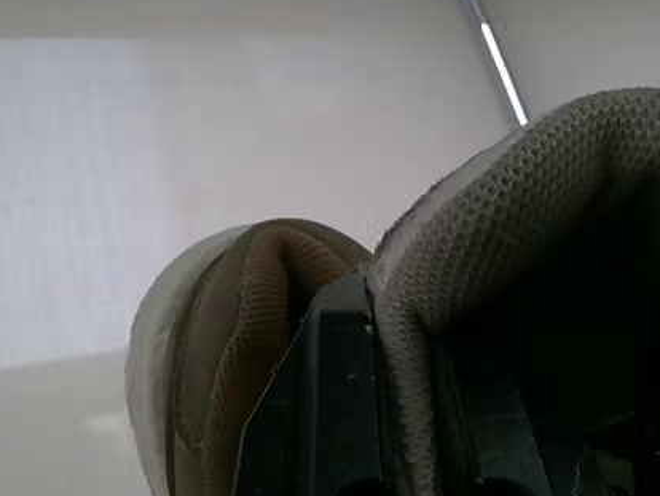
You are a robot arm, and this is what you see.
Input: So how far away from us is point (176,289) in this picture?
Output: About 0.141 metres
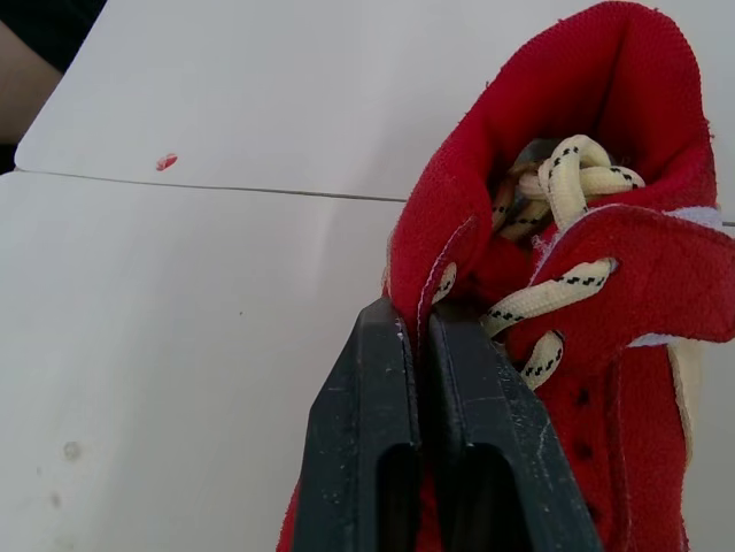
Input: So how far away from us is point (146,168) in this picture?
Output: About 0.167 metres
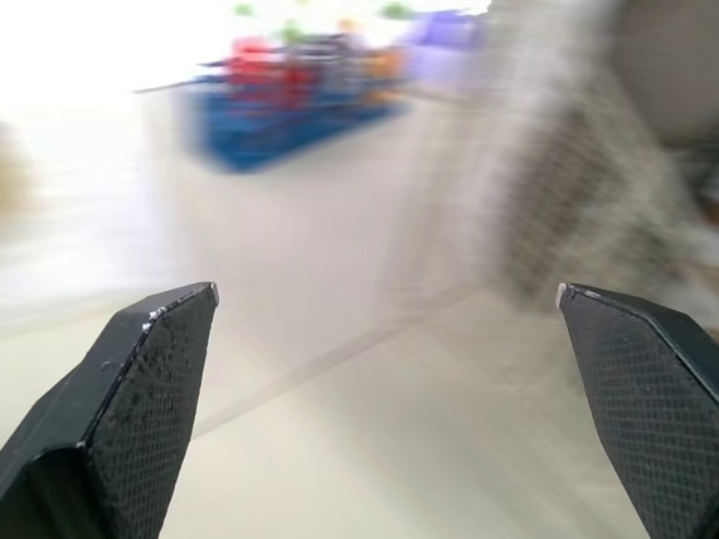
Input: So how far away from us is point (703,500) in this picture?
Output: About 0.062 metres
